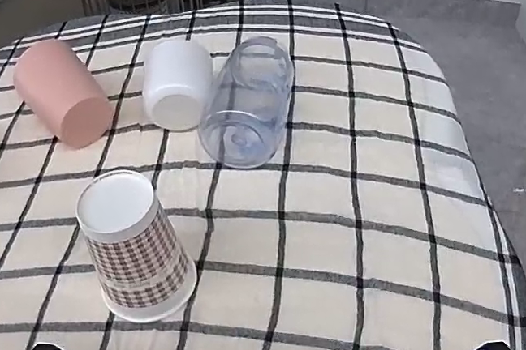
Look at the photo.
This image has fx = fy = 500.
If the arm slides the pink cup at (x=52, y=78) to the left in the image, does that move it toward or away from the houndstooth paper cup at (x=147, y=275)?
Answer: away from
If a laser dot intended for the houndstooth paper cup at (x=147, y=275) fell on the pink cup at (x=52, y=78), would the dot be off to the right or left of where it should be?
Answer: left
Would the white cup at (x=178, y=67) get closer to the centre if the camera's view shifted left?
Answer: yes
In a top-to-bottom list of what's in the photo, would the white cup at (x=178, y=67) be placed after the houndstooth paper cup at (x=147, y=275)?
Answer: no
